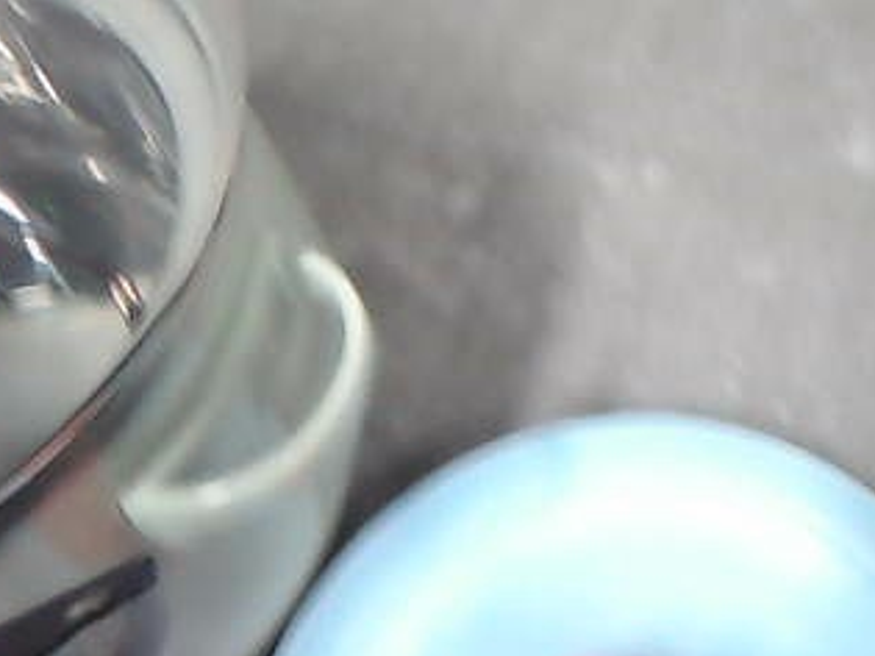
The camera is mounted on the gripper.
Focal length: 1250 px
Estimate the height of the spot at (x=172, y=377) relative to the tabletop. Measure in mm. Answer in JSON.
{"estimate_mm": 128}

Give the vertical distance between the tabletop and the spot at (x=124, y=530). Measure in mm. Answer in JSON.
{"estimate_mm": 113}

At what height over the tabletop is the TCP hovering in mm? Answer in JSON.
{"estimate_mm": 223}

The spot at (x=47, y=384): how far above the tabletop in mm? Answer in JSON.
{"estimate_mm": 18}

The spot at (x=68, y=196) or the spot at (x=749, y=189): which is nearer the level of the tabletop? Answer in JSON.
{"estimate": "spot at (x=749, y=189)"}

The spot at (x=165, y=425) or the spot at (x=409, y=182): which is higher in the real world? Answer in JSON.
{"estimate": "spot at (x=165, y=425)"}

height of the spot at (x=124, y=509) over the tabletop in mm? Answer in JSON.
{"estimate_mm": 118}

